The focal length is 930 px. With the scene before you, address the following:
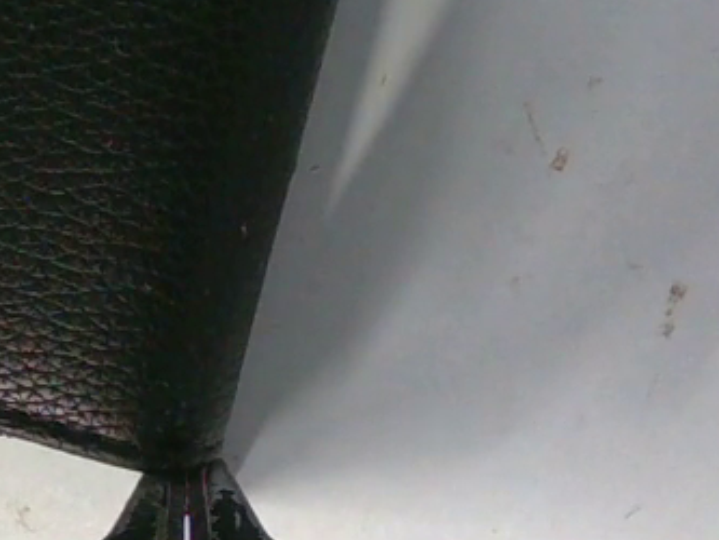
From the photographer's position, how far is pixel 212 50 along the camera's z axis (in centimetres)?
12.0

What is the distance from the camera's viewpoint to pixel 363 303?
0.464 feet

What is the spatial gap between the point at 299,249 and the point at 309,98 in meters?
0.02

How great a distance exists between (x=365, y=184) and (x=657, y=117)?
0.04 meters

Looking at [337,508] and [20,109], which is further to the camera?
[337,508]

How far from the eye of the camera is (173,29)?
119 mm

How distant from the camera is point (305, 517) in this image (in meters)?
0.15

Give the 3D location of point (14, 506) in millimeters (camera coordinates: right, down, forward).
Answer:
(-59, 40, 149)

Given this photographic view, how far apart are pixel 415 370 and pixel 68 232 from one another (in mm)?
56

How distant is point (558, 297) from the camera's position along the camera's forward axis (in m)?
0.14

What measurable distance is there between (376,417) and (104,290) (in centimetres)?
4.7

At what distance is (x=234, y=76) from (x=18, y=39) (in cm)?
2.8

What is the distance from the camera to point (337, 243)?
0.459 feet

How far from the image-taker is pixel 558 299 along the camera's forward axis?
0.461ft

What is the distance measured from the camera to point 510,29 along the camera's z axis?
5.31 inches

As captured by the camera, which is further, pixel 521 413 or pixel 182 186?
pixel 521 413

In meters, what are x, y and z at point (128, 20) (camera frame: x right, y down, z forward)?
(-0.030, -0.032, 0.119)

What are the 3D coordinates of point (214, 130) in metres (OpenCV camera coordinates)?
(-0.019, -0.018, 0.122)

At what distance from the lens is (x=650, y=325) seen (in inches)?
5.55

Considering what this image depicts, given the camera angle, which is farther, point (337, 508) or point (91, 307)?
point (337, 508)

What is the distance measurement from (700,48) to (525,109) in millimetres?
23
